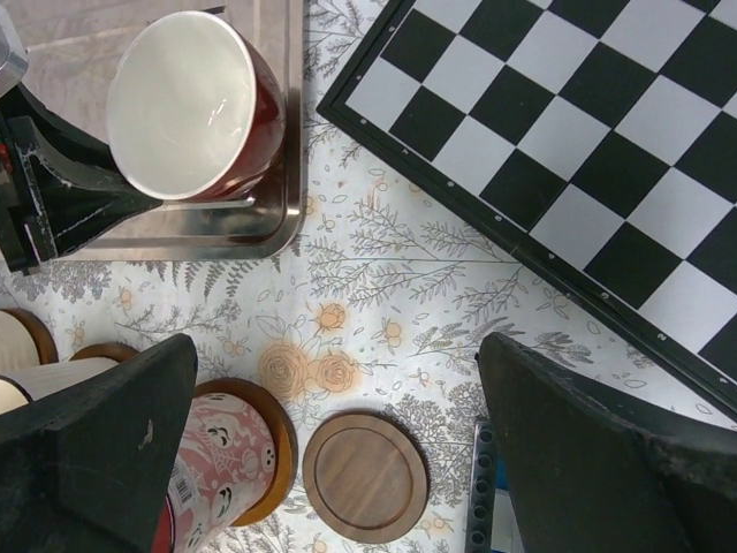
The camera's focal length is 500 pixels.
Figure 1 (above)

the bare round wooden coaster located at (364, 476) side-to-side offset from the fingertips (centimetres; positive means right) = 1.8
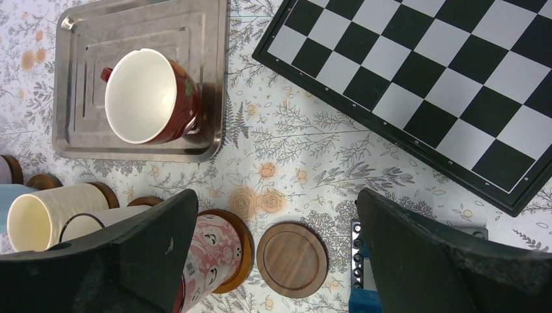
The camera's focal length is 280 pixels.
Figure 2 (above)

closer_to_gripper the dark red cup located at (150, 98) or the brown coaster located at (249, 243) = brown coaster
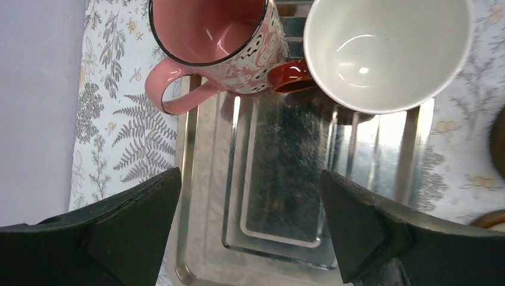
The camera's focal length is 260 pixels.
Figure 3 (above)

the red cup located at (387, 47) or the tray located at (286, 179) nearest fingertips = tray
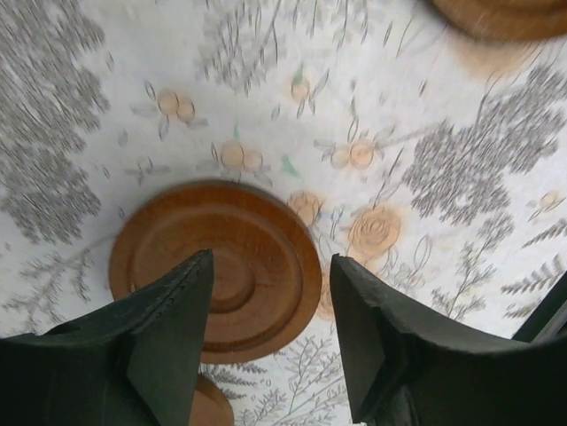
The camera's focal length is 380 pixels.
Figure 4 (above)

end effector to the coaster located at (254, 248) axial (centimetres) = 3.0
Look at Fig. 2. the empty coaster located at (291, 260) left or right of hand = right
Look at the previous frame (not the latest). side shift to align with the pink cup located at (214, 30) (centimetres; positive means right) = -3.8
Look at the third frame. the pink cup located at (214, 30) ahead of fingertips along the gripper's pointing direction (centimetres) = 17.7
